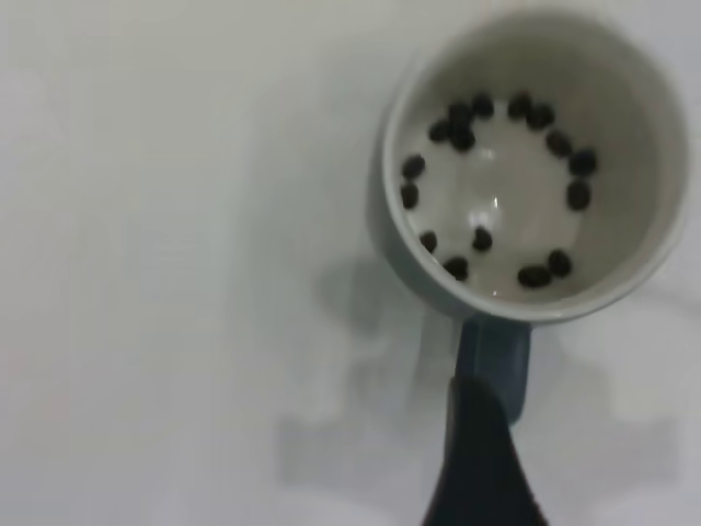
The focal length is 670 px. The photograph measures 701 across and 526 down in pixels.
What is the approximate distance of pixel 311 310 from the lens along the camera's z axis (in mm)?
277

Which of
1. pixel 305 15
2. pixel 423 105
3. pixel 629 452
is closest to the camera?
pixel 629 452

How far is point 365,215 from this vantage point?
0.276 metres

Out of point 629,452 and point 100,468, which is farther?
point 100,468

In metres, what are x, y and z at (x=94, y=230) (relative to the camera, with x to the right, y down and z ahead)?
(-0.113, -0.017, 0.290)

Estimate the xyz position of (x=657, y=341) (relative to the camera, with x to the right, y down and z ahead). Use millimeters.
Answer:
(116, 27, 263)

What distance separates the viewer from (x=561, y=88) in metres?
0.248

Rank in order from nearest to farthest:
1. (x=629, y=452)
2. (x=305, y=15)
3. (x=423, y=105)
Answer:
(x=629, y=452) < (x=423, y=105) < (x=305, y=15)

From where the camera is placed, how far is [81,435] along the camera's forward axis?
288 millimetres

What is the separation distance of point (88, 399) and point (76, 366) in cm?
1.5

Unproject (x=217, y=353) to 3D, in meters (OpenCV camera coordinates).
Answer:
(-0.059, 0.035, 0.281)

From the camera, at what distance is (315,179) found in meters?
0.278

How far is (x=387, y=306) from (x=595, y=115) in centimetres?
10.7

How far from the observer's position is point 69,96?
293 mm

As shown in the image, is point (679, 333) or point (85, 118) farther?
point (85, 118)

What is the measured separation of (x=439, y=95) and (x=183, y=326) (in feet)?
0.464

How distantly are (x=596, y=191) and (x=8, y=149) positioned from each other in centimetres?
24.8

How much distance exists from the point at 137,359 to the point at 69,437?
4.4 centimetres

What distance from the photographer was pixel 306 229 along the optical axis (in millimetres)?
278

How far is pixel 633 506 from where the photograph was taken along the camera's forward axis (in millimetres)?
86

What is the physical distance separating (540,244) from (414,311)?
5.7 cm

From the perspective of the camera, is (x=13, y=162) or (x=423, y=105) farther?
(x=13, y=162)

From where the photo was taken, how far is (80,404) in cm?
28.9
